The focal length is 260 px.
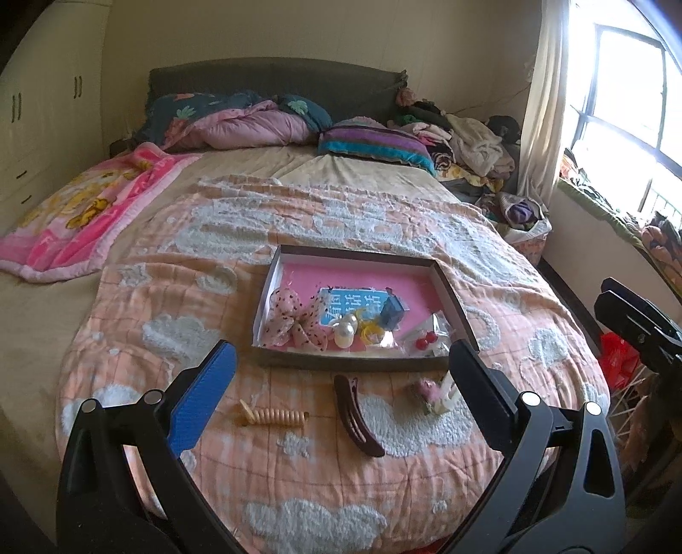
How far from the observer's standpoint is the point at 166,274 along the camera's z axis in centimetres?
38.8

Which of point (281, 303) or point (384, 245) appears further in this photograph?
point (384, 245)

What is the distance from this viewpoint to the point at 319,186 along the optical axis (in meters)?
0.785

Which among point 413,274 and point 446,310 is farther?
point 413,274

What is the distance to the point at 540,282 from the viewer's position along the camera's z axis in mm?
553

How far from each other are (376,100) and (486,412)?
2216mm

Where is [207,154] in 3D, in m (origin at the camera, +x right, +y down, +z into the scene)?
(-0.647, -0.570, 1.077)

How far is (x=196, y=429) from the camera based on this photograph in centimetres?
6.7

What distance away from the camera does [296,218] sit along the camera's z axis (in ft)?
2.016

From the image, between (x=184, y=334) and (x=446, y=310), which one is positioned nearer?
(x=184, y=334)

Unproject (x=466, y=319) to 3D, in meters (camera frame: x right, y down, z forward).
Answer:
(0.195, 0.075, 0.371)

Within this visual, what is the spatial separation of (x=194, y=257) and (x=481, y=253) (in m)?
0.674

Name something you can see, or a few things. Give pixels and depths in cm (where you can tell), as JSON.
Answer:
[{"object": "dark brown hair clip", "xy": [357, 416], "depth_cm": 25.0}, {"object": "dotted bow", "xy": [294, 322], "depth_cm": 34.9}, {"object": "beige spiral hair tie", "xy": [273, 416]}, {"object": "peach quilt", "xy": [426, 239], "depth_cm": 64.1}, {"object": "shallow box", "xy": [452, 294], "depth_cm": 42.0}, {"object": "small pink ornament", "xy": [426, 390], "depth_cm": 28.2}]

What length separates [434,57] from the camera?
5.320ft

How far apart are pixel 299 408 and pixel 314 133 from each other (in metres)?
1.338

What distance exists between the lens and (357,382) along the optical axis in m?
0.308

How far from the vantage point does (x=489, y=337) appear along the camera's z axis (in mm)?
387

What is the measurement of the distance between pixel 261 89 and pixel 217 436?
2.142 m
